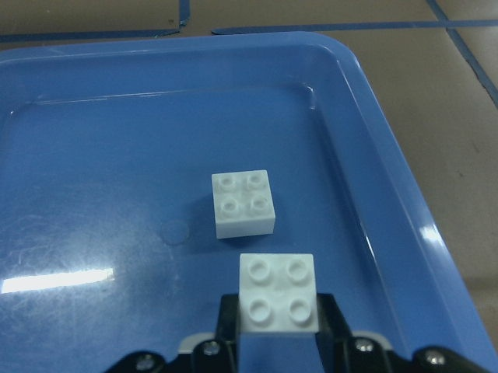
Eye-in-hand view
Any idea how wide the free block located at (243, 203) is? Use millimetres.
31 millimetres
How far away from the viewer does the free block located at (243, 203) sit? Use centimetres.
19.5 centimetres
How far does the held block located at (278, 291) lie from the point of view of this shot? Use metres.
0.146 metres
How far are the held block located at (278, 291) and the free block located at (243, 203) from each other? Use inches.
2.4 inches
